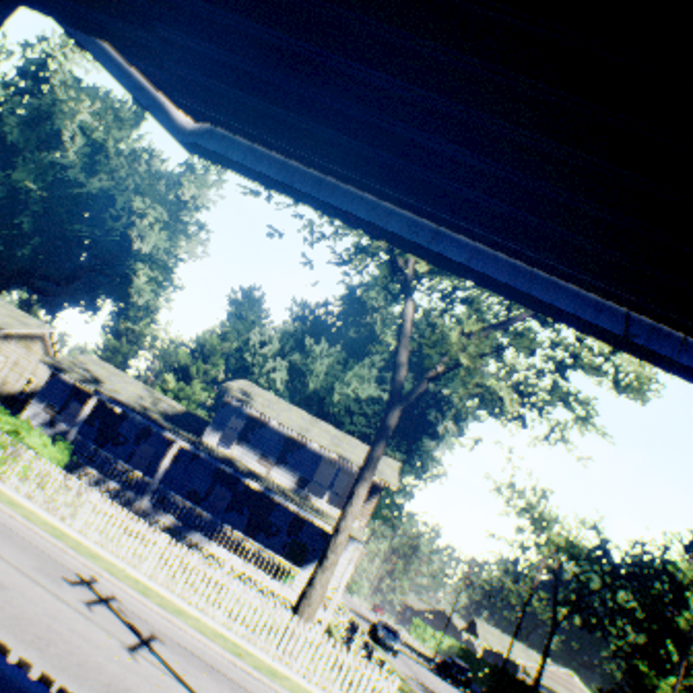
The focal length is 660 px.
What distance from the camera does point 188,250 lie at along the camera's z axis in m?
70.2

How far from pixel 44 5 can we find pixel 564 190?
8.70 ft

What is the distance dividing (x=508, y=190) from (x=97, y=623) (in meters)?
12.1

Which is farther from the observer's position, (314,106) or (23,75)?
(23,75)

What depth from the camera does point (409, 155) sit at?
285 centimetres

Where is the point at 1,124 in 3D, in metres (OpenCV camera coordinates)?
(-34.10, -21.96, 59.75)

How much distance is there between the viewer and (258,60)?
269 cm

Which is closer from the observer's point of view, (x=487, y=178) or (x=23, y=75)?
(x=487, y=178)

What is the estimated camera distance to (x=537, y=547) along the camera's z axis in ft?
227

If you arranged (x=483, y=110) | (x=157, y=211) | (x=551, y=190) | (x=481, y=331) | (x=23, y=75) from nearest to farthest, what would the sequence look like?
(x=483, y=110) < (x=551, y=190) < (x=481, y=331) < (x=157, y=211) < (x=23, y=75)

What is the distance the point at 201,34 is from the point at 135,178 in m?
66.6

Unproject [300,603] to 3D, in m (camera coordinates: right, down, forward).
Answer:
(-1.49, 7.55, 20.94)

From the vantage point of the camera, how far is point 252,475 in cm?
3421

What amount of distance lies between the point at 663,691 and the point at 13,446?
4471 cm

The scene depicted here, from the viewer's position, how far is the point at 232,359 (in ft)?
193

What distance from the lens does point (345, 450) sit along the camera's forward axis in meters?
39.1

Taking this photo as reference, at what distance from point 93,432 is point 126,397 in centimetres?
279

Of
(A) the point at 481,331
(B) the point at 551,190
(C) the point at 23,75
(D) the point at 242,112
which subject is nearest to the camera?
(B) the point at 551,190

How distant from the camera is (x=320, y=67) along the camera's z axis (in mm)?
2556

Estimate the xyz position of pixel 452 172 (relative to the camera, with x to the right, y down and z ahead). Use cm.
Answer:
(45, -76, 283)

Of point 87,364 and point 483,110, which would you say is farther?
point 87,364

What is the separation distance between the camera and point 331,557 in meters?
21.3

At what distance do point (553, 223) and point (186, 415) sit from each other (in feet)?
135
